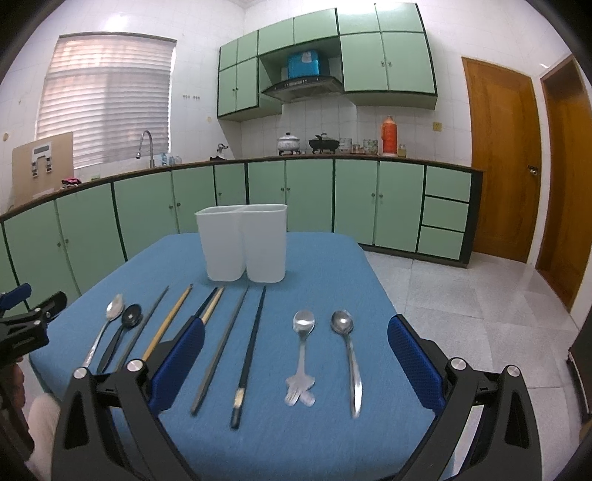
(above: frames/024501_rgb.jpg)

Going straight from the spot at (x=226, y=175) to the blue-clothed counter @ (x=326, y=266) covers 1.90 m.
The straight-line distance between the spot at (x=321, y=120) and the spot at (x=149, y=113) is 1.84 m.
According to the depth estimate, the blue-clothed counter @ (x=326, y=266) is 0.44 m from the camera.
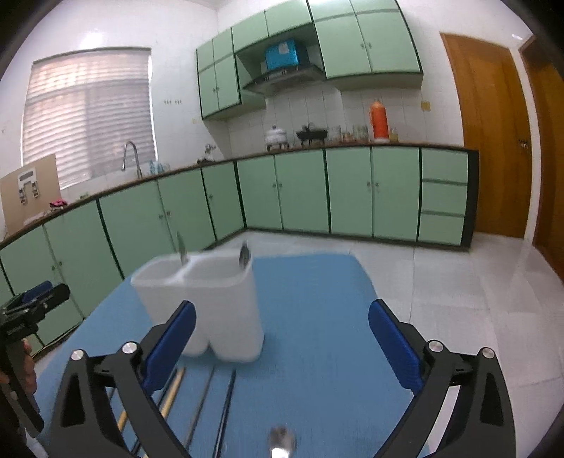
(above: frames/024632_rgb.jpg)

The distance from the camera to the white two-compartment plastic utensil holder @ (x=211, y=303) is 0.20 m.
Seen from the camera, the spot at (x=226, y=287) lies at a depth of 0.20 m.
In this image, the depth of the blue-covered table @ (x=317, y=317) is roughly 0.31 m.
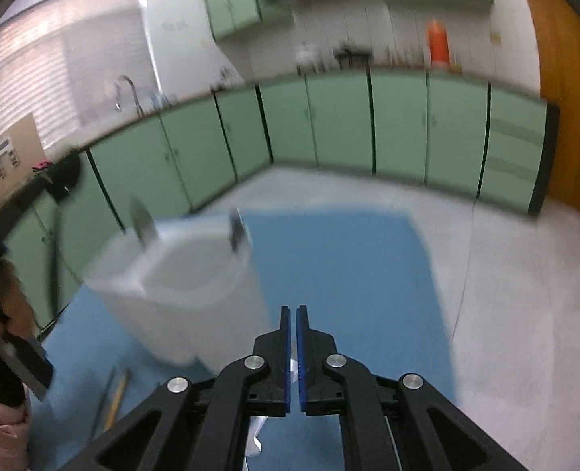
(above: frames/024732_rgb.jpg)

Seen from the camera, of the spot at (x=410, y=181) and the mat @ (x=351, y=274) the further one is the spot at (x=410, y=181).
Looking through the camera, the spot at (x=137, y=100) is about 1.42 m away.
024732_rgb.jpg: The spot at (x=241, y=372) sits 0.07 m from the camera.
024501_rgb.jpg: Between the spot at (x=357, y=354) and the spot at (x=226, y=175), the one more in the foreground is the spot at (x=357, y=354).
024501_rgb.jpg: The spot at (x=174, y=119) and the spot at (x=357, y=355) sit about 2.59 m from each other.
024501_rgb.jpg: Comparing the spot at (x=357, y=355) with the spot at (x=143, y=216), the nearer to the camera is the spot at (x=357, y=355).
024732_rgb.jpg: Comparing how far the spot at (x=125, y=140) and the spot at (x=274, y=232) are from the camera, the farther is the spot at (x=125, y=140).
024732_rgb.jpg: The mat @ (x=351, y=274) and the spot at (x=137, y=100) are 2.00 m apart.
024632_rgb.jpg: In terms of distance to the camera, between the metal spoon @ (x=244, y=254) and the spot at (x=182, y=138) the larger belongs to the spot at (x=182, y=138).
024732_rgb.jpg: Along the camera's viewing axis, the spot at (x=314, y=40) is 1.73 m out.
